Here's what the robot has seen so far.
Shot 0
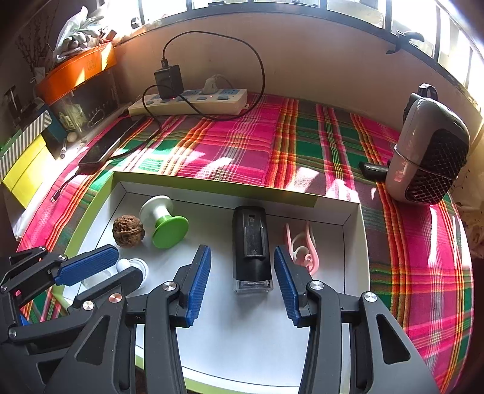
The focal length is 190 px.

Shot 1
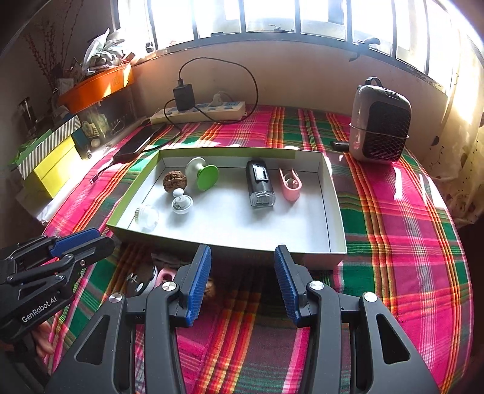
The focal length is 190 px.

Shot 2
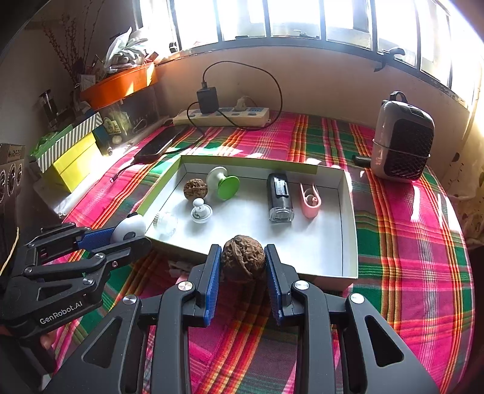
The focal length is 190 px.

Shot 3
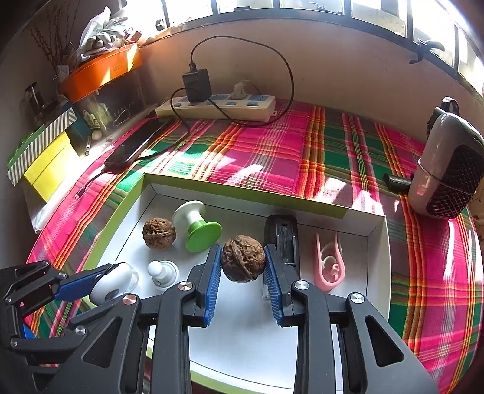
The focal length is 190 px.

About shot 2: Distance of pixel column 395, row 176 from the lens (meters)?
0.221 metres
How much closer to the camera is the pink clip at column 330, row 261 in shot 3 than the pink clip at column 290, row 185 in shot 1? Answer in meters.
0.099 metres
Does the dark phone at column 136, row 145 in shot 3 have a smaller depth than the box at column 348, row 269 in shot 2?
No
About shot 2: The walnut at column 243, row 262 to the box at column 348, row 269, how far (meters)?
0.112 metres
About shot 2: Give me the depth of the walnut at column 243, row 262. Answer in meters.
0.101 metres
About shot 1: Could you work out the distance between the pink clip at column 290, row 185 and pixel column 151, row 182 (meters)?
0.195 metres
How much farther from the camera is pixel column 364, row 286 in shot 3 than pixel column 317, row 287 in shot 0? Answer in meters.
0.046 metres
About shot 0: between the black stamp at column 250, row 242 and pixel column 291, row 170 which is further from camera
Pixel column 291, row 170
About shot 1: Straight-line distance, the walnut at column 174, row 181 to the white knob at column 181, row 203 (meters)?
0.038 metres
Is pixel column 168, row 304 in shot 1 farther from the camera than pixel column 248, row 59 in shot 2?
No
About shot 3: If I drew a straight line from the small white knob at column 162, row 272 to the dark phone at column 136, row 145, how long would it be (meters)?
0.242 metres
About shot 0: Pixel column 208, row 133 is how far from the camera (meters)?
0.255 metres
